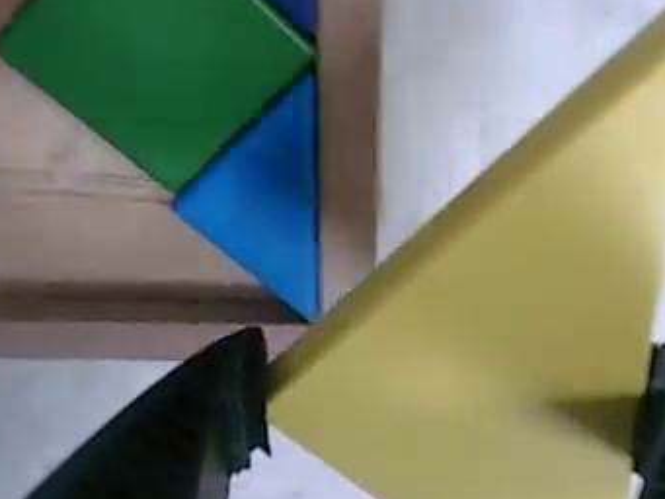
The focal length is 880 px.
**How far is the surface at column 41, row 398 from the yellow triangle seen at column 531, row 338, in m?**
0.11m

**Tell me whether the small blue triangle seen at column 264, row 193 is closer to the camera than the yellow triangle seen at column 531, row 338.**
nope

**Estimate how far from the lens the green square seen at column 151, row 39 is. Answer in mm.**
128mm

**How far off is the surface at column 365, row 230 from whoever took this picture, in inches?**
6in

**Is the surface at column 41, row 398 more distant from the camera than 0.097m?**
yep

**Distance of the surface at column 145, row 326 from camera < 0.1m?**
nope

